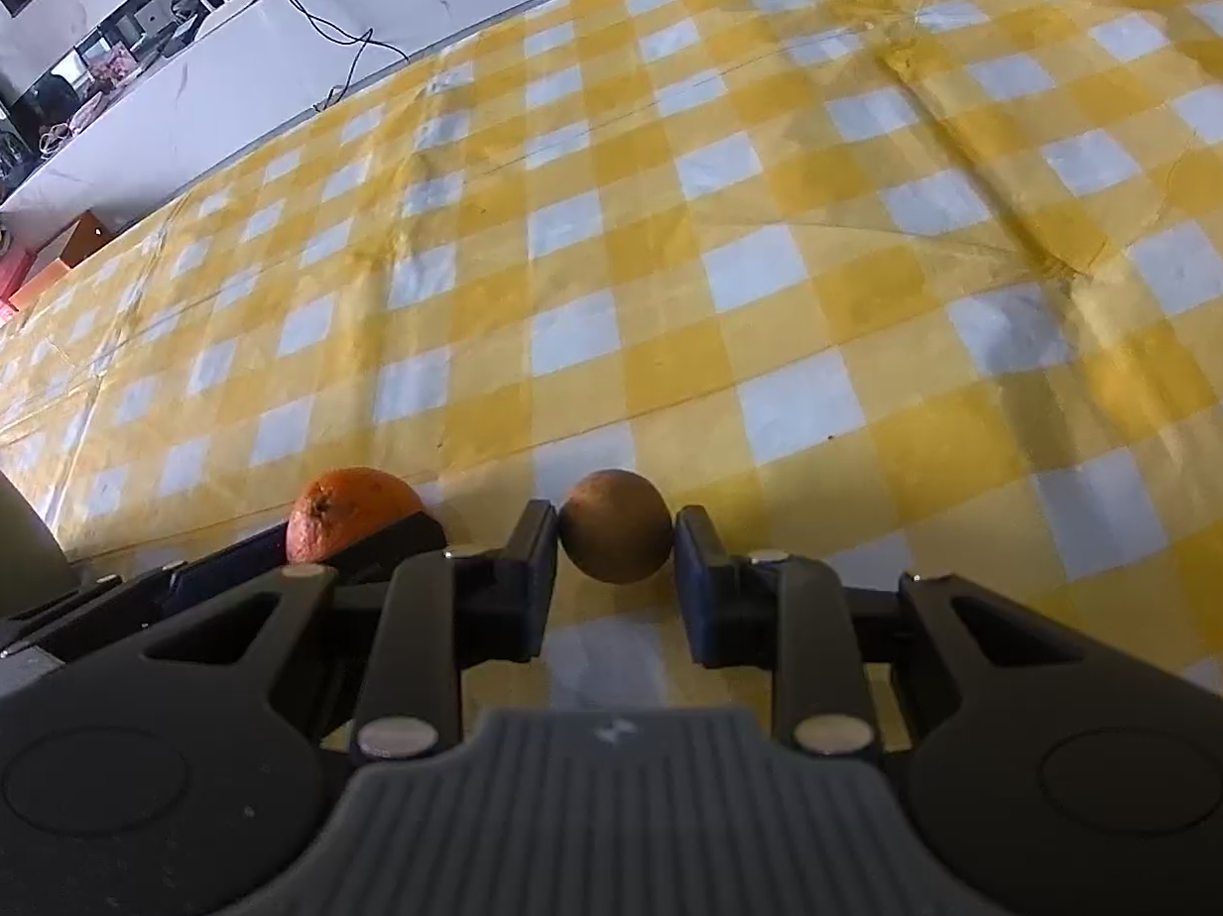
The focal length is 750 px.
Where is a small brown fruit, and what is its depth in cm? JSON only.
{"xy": [615, 513], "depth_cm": 13.4}
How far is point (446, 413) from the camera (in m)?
0.242
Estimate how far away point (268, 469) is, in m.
0.259
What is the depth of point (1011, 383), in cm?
17.1
